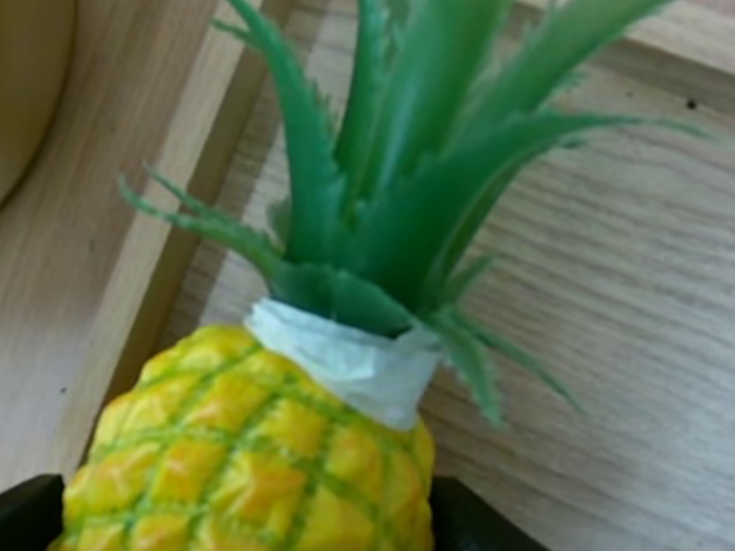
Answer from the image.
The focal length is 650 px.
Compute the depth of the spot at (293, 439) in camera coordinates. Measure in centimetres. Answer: approximately 8.2 cm
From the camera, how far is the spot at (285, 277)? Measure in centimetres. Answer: approximately 8.9 cm
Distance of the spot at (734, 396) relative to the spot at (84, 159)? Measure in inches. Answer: approximately 5.9 in
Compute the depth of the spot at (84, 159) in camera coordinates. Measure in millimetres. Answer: approximately 156 mm
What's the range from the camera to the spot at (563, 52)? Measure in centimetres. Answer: approximately 8.4 cm
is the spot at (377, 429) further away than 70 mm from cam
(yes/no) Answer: yes
